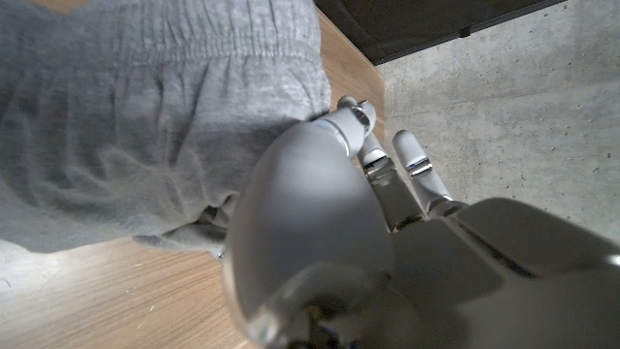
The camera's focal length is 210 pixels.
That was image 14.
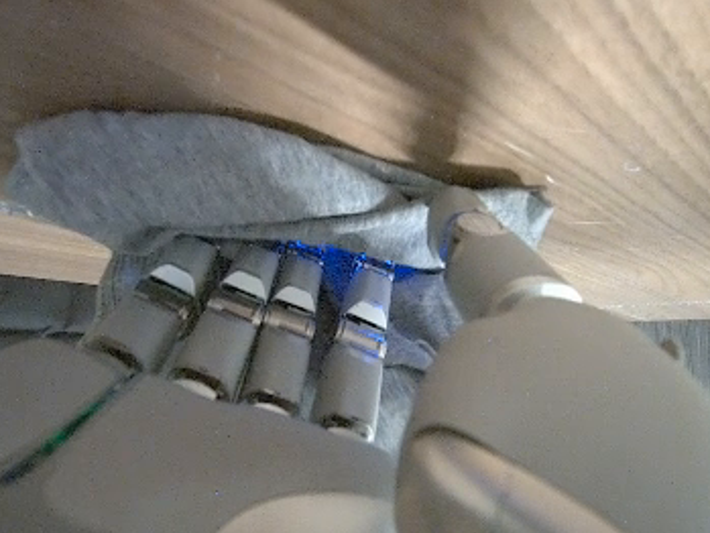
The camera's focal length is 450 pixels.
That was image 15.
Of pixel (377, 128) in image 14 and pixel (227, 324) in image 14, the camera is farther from pixel (377, 128) in image 14.
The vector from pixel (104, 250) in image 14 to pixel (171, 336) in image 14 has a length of 12.9cm.
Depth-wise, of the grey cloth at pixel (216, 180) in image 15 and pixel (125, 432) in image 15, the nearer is pixel (125, 432) in image 15.
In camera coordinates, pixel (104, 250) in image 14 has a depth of 21.9cm.
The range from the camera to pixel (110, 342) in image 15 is 8.3cm.
